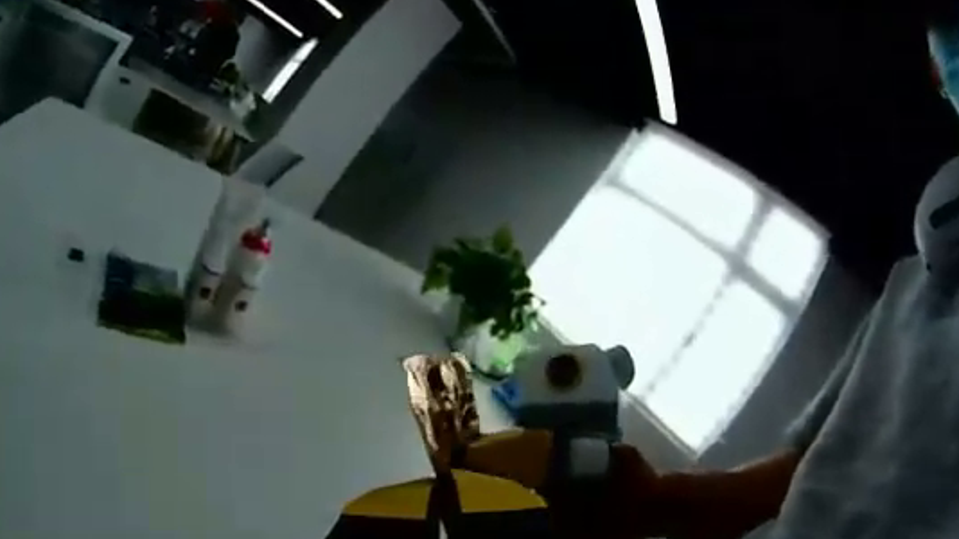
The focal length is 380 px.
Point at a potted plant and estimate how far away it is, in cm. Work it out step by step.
Position in the image: (482, 273)
Endpoints: (452, 320), (530, 284)
Span in the image = √((530 − 452)² + (320 − 284)²) = 86 px
Physical span ≈ 28.2 cm
Depth = focal length × physical span ÷ span in the image = 380 × 28.2 ÷ 86 = 124.6 cm
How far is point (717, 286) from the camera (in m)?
2.022
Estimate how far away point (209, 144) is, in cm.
335.1
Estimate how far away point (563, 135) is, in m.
2.801
